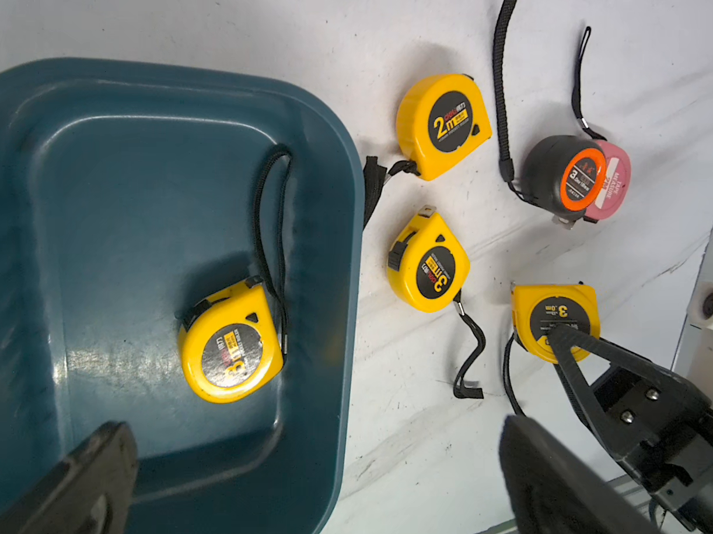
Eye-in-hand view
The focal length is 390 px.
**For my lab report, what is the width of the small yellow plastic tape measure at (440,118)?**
0.060 metres.

